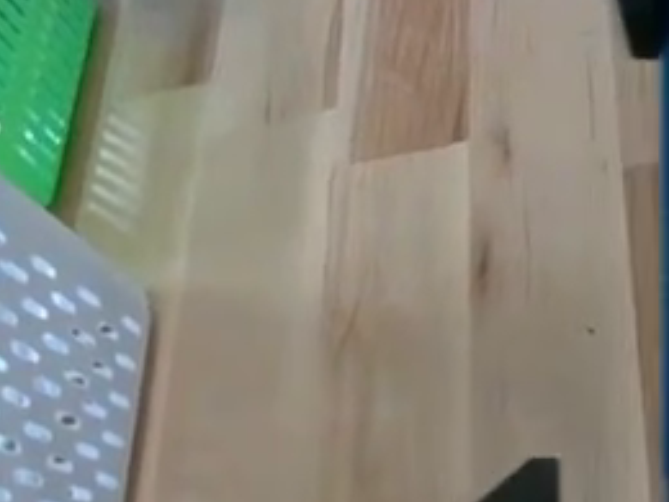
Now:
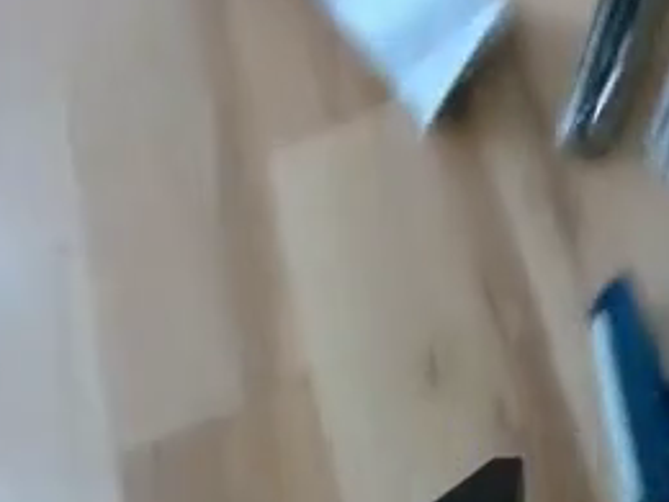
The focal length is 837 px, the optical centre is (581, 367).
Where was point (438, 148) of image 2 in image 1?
out of view
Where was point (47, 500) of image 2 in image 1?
[565, 187]
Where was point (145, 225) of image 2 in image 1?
hidden
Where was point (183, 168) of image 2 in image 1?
out of view
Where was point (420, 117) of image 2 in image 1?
out of view
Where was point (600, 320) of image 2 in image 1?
out of view
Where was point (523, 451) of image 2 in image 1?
out of view
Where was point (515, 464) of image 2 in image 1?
on the gripper
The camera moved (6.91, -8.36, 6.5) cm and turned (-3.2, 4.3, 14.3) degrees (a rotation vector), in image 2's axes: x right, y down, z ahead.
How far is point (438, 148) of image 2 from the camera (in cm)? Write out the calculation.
In image 1: out of view, so can't triangulate
Depth by eye ≈ 15.9 cm
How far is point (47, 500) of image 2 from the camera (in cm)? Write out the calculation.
In image 1: (565, 187)
Lens distortion: small
Without the rotation = (565, 187) rotated by (3.2, -4.3, -14.3) degrees = (451, 154)
Shift in x = 451 - 47 = 404 px
Pixels from centre = 451 - 581 = -130 px
Depth = (focal length · move right - pixels from centre · move ahead) / shift = (837 · 6.91 - (-130) · 6.5) / 404 = (5783.67 - (-845)) / 404 = 6628.67 / 404 = 16.4 cm
